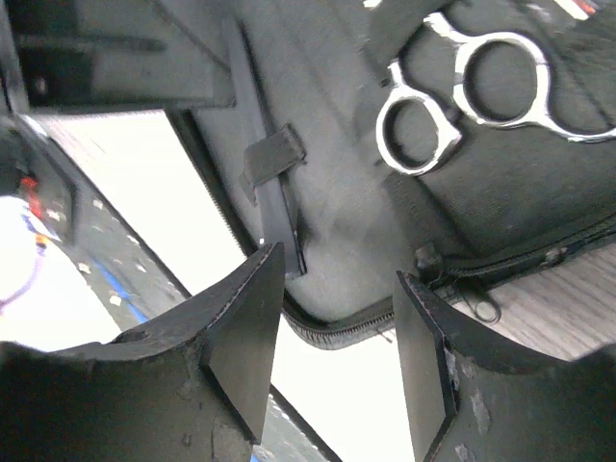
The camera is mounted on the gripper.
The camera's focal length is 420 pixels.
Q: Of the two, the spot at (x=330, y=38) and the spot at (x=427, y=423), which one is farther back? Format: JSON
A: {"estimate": "spot at (x=330, y=38)"}
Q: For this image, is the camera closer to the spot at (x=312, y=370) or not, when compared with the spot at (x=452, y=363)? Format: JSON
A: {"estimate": false}
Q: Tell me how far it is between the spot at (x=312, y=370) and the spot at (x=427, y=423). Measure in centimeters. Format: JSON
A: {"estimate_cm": 13.2}
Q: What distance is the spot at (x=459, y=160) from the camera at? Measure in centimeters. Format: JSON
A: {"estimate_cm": 12.6}
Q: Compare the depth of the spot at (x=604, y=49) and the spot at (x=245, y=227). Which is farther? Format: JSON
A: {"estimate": "spot at (x=245, y=227)"}
